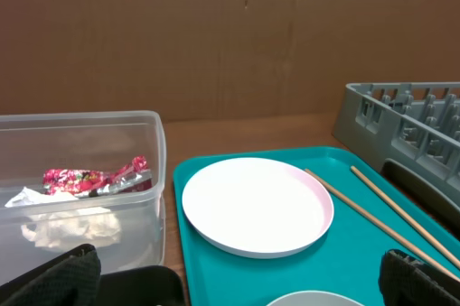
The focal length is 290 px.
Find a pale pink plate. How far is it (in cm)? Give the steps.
Pixel: (257, 205)
Edges: (183, 208), (333, 208)
Size in the image = 333 - 183 = 150 px
True size ≈ 17.9 cm
Depth = focal length × true size / size in the image = 290 × 17.9 / 150 = 34.6 cm
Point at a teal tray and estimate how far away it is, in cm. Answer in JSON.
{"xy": [235, 282], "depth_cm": 28.2}
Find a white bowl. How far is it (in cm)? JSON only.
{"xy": [311, 304], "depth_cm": 22.4}
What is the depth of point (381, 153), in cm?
47.6
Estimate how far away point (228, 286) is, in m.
0.277
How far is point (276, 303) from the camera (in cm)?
21.6
